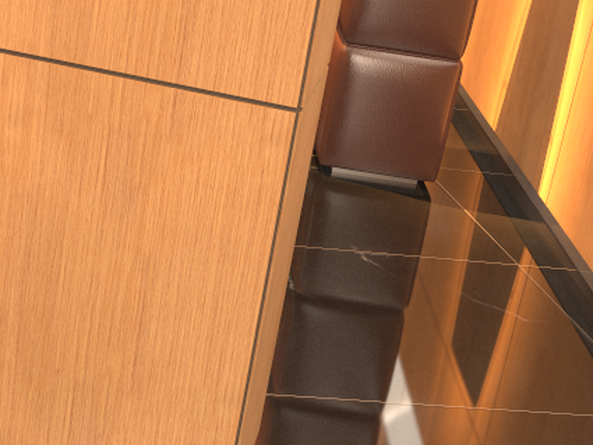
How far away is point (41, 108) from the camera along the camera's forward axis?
2.13m

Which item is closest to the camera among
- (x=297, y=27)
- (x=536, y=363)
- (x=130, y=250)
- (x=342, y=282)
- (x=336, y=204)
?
(x=297, y=27)

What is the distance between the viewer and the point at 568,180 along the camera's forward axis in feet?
14.5

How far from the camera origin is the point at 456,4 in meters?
4.64

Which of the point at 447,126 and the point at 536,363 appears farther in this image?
the point at 447,126

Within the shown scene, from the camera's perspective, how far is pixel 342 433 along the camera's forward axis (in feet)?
9.86

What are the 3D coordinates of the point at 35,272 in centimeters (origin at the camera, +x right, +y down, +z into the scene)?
(-48, 9, 223)

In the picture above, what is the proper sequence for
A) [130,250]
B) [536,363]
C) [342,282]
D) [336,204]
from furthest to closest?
[336,204]
[342,282]
[536,363]
[130,250]

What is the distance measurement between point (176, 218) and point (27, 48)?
39cm

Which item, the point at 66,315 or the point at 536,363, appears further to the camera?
the point at 536,363

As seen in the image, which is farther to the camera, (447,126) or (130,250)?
(447,126)

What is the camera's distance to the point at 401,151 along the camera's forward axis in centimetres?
483

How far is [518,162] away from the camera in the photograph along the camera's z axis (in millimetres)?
5087

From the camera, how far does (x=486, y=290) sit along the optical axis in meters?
4.03

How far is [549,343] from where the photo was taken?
3.73 meters

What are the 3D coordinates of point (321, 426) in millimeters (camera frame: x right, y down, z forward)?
(57, 486, 3016)

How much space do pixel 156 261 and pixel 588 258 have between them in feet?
7.43

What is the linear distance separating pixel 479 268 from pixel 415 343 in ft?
2.40

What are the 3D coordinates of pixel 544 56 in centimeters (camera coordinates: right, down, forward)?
(96, -65, 493)

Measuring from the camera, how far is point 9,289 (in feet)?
7.38

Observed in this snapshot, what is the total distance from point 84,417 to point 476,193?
2937 millimetres

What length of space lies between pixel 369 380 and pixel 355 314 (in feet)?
1.32

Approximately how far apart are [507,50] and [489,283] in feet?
5.69
